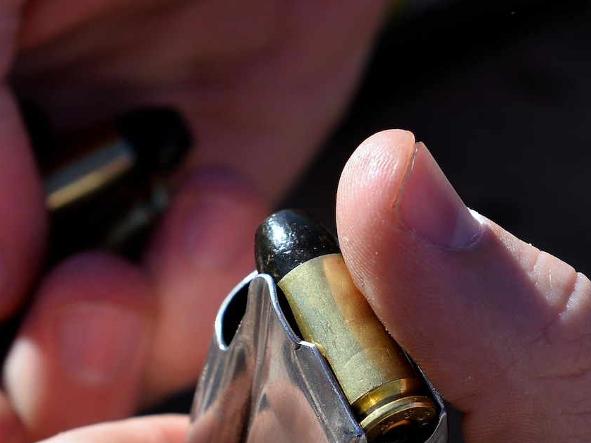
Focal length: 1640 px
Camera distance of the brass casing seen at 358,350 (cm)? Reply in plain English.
The camera is separated from the brass casing seen at 358,350 by 17.6cm.
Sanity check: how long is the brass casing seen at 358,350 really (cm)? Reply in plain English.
The estimate for the length of the brass casing seen at 358,350 is 2.2cm.
